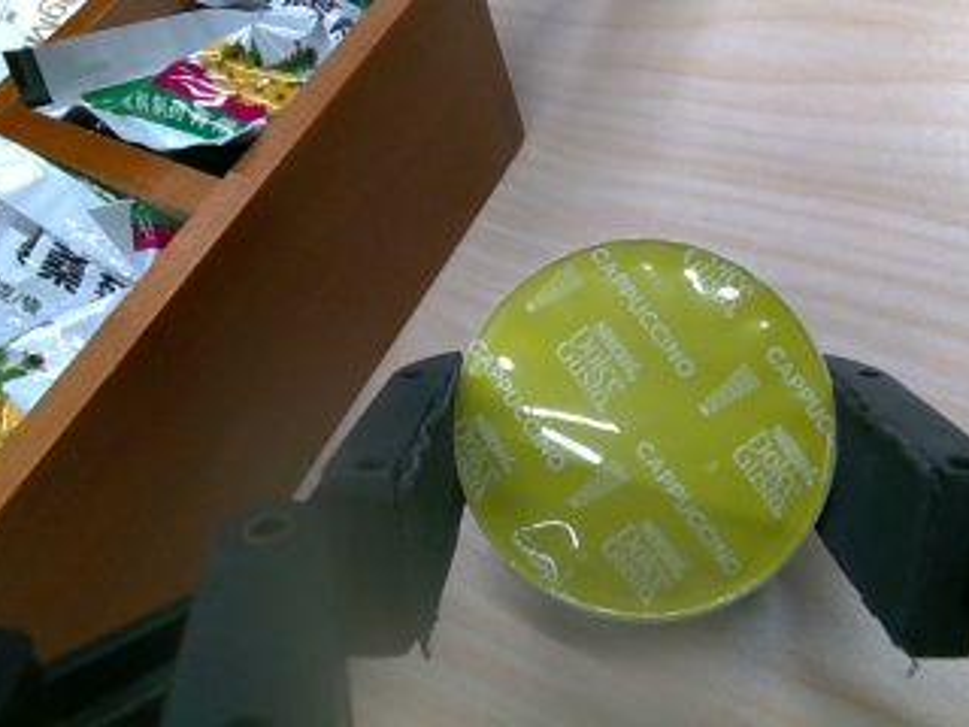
**Question:** If the camera swivels sideways, in which direction, right or left, is the green CAPPUCCINO lid lost before it is ever centred?
**Answer:** Left

**Question:** Is there more horizontal room between the green CAPPUCCINO lid and the left edge of the photo than between it and the right edge?
**Answer:** Yes

